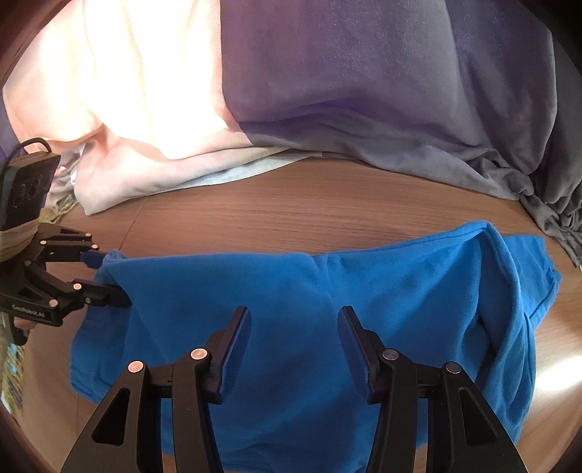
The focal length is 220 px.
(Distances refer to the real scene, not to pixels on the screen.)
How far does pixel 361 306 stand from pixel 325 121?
0.703ft

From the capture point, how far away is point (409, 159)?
246mm

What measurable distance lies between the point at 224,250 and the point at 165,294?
0.264ft

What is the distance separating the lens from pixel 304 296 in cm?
15.0

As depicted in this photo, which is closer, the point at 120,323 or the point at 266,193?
the point at 120,323

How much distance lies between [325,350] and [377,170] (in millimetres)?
231

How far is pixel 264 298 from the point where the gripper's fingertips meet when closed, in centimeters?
2.6

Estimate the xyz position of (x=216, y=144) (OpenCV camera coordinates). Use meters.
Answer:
(-0.098, -0.139, 0.256)

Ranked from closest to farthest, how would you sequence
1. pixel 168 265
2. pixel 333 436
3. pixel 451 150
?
pixel 333 436, pixel 168 265, pixel 451 150

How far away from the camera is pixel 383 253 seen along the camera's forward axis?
15.8 centimetres

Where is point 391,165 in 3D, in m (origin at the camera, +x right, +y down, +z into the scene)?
(0.128, -0.113, 0.256)

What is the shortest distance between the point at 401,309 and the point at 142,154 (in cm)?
36.1

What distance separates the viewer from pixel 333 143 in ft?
0.842

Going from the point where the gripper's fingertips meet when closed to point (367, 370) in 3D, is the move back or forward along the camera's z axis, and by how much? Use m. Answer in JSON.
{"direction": "back", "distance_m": 0.059}

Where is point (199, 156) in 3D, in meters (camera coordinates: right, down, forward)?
(-0.120, -0.123, 0.255)

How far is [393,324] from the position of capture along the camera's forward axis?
14.2 cm

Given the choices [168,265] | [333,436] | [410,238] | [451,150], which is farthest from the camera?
[451,150]

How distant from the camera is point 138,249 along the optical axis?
0.212 m

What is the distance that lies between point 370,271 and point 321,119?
0.191 m

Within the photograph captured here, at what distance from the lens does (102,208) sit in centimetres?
24.9

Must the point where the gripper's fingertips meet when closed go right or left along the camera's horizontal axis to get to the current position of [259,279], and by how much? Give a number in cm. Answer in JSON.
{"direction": "left", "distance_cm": 2.3}

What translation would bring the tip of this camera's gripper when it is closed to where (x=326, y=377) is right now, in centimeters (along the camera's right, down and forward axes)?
(2.0, 3.8, -1.0)

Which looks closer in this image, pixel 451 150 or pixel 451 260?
pixel 451 260

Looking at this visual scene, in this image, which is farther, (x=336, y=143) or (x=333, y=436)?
(x=336, y=143)

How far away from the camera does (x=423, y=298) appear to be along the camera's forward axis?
0.145 metres

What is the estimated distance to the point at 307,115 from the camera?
0.232 meters

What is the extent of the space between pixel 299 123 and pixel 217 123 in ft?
0.354
